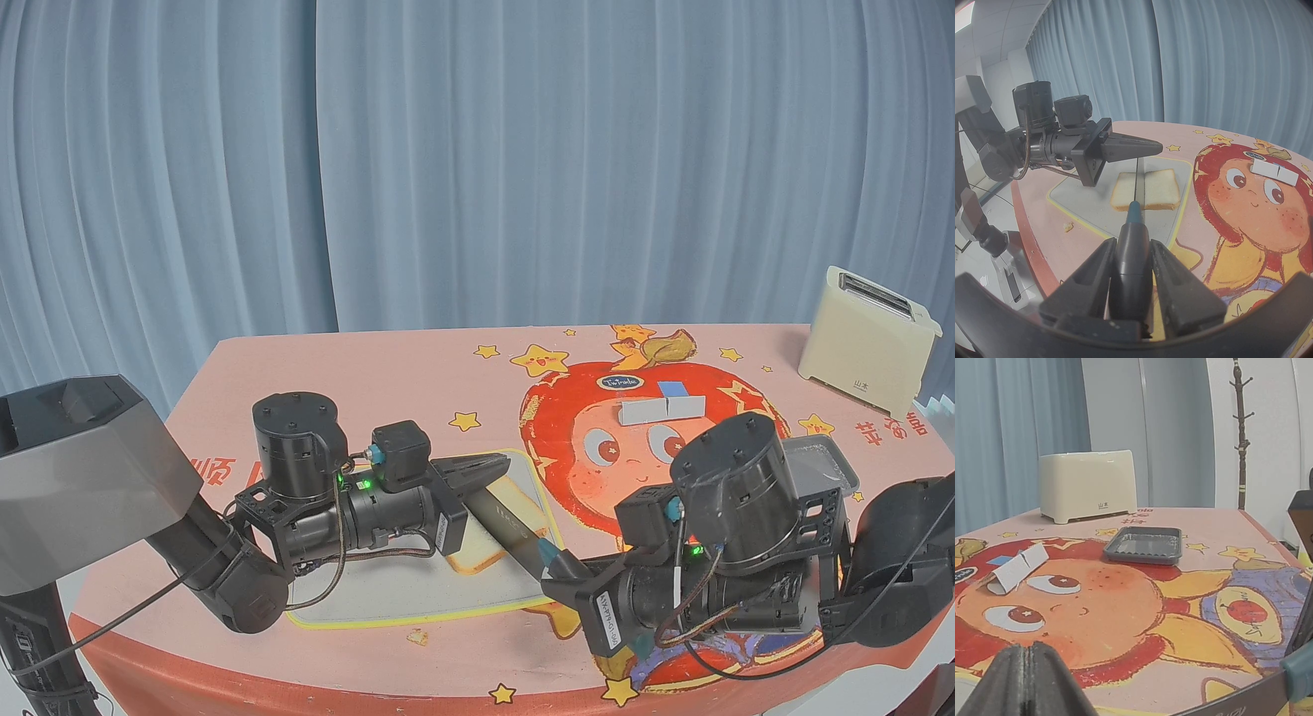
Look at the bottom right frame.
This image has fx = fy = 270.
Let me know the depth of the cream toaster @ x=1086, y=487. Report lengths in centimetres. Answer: The camera is 62.1 cm from the cream toaster @ x=1086, y=487.
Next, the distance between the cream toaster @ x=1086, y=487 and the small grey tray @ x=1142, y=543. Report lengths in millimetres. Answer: About 242 mm.
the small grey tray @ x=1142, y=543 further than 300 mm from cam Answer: Yes.
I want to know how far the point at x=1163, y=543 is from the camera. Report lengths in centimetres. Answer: I'd say 45.5 cm.
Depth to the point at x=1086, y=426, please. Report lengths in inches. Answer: Close to 108.7 in.
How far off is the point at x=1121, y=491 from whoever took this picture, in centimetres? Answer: Looks like 68.4 cm.
